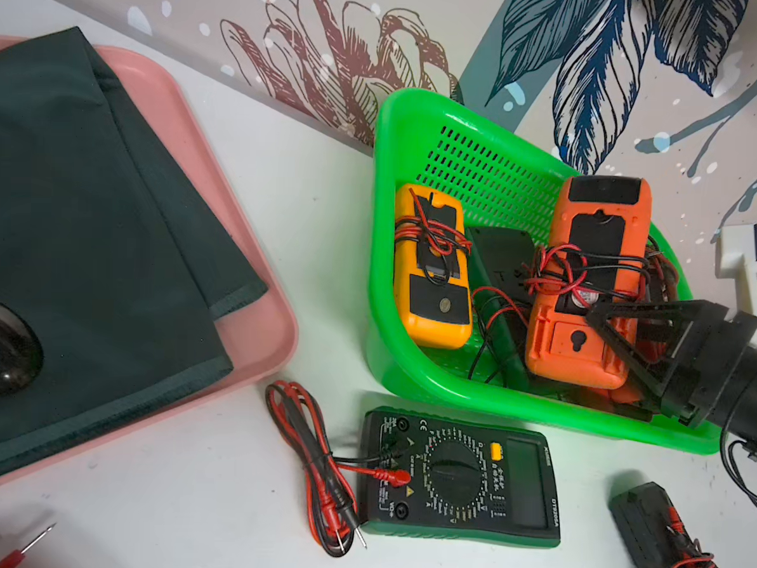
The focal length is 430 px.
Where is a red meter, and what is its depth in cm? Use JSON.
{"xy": [591, 263], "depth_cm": 33.5}
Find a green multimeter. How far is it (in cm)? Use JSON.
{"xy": [481, 490], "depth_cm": 31.5}
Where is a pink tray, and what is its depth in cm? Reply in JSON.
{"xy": [257, 329], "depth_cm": 30.2}
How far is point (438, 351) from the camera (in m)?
0.377
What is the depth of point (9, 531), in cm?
20.3
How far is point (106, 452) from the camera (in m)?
0.234
